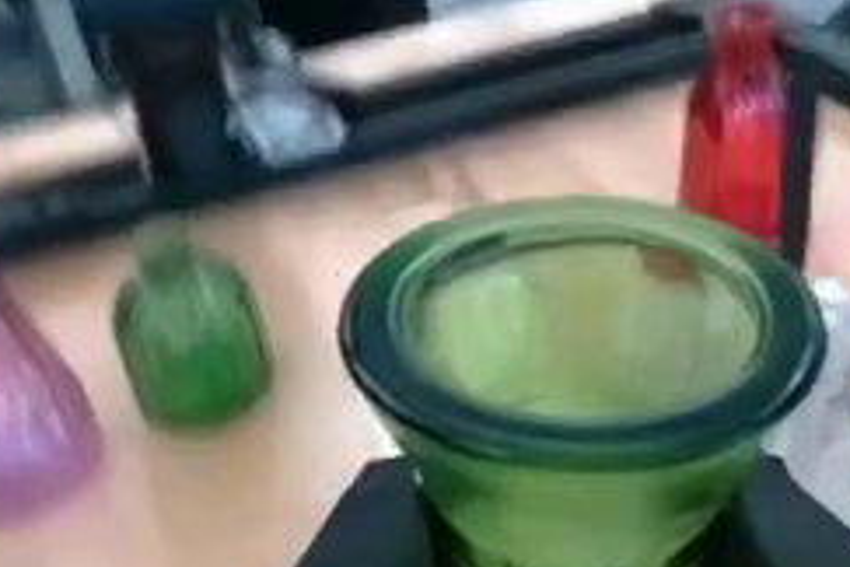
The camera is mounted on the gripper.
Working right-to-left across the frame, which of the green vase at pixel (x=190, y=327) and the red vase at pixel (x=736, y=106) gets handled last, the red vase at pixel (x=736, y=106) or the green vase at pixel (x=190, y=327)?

the green vase

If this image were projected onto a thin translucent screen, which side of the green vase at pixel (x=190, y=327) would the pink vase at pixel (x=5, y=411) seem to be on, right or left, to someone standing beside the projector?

left

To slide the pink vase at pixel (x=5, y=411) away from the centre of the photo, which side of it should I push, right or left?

right

